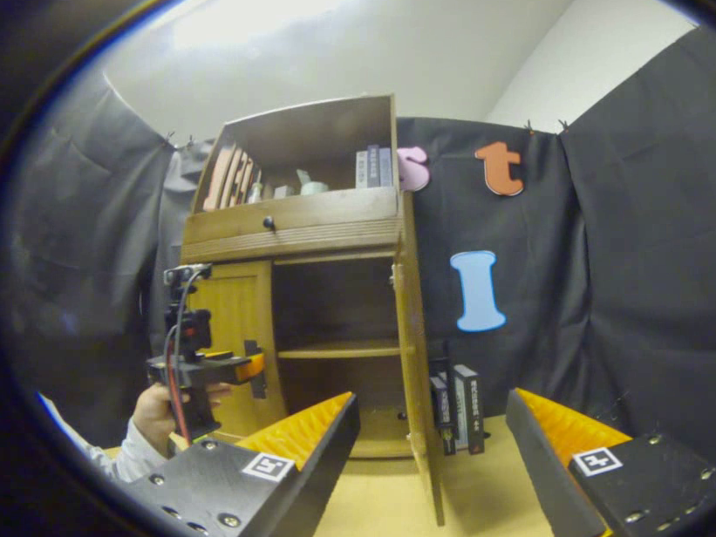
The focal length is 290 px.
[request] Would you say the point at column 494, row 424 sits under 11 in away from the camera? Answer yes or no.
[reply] no
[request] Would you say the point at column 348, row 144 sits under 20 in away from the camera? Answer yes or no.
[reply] no
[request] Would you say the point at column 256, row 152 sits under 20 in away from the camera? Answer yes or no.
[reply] no
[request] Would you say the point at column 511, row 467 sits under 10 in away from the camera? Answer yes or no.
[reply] no
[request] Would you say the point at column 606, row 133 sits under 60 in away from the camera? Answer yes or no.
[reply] yes
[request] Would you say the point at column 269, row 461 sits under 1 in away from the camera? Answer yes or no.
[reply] no
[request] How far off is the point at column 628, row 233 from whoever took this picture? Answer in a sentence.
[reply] The point at column 628, row 233 has a depth from the camera of 23.4 in.
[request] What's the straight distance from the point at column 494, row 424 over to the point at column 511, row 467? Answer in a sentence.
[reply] The distance of the point at column 494, row 424 from the point at column 511, row 467 is about 11.2 in.
